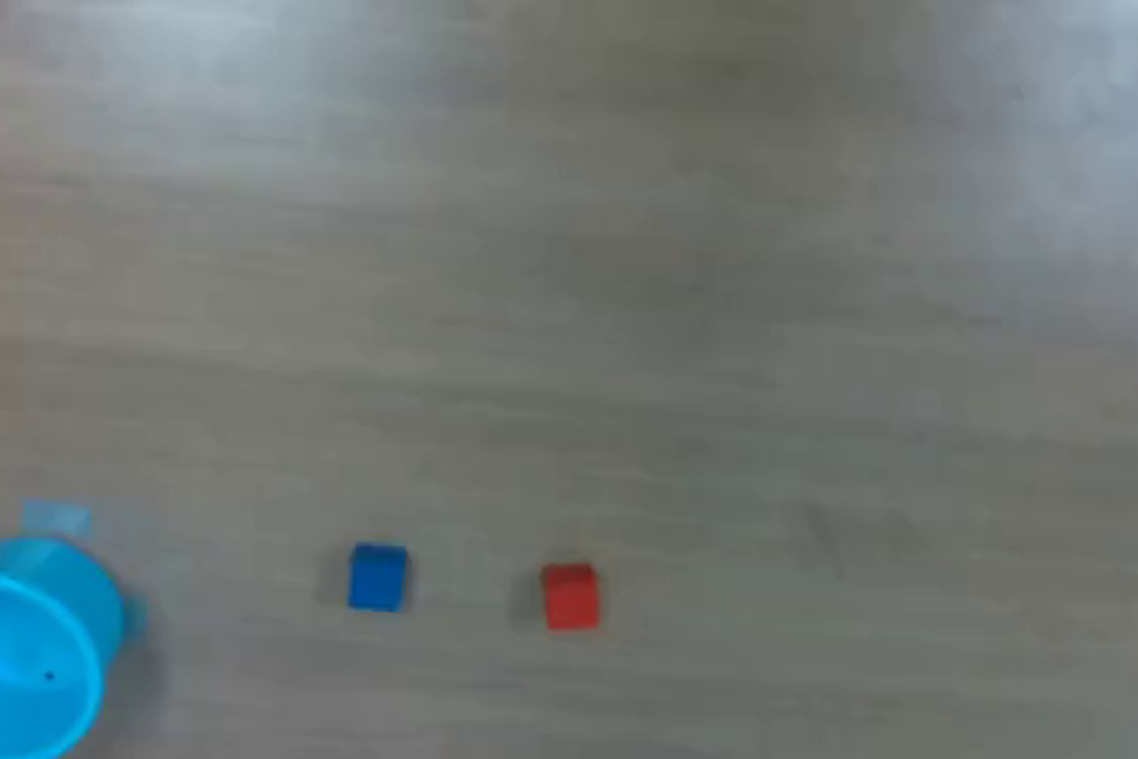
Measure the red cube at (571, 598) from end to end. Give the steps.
Physical span ≈ 3.4 cm
Edge pixels: (571, 563), (571, 629)
Span in the image = 629 - 563 = 66 px
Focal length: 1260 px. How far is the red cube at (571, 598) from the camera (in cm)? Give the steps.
Distance from the camera = focal length · physical span / span in the image = 1260 · 3.4 / 66 = 64.9 cm
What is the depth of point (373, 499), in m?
0.624
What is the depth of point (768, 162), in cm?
57.5
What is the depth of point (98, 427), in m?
0.608
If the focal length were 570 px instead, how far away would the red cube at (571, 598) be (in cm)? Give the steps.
Distance from the camera = focal length · physical span / span in the image = 570 · 3.4 / 66 = 29.4 cm
